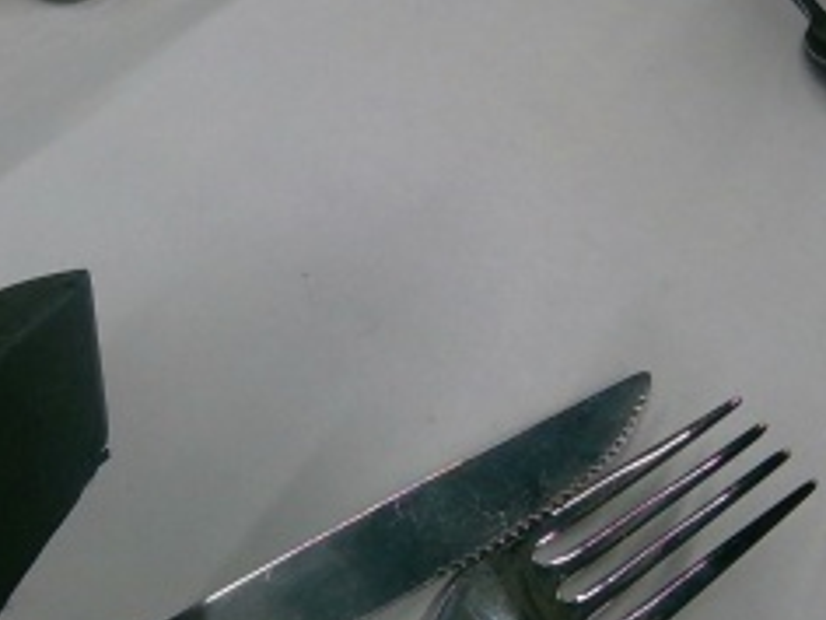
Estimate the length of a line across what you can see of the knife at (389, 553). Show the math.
Physical span ≈ 1.4 cm
Edge pixels: (367, 512), (409, 589)
Span in the image = √((409 - 367)² + (589 - 512)²) = 88 px
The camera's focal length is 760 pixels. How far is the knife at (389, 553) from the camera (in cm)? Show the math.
Depth = focal length · physical span / span in the image = 760 · 1.4 / 88 = 12.1 cm
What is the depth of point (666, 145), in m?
0.191
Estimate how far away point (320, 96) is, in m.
0.190
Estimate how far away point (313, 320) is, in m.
0.150
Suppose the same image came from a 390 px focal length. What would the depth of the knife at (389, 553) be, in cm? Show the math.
Depth = focal length · physical span / span in the image = 390 · 1.4 / 88 = 6.2 cm
